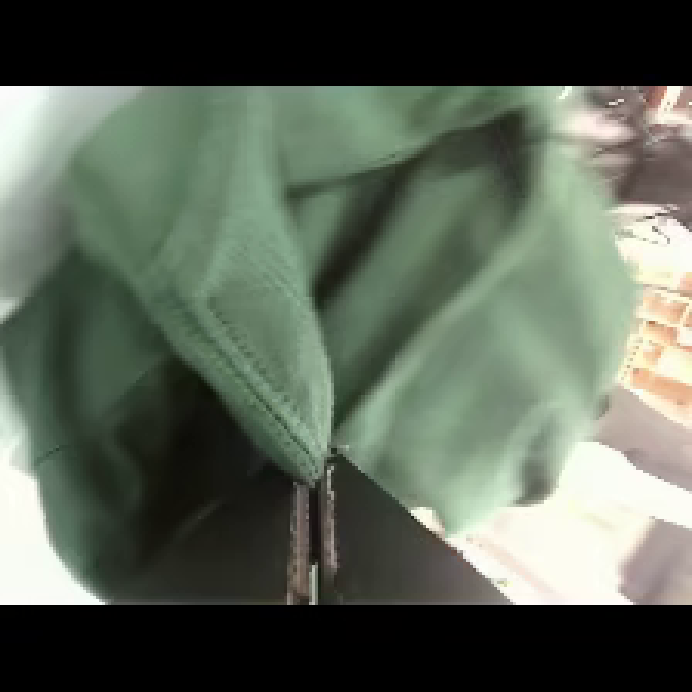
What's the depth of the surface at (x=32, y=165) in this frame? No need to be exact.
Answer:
17 cm
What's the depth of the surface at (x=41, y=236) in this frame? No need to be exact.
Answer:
19 cm
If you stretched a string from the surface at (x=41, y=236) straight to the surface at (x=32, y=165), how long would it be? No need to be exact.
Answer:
2 cm
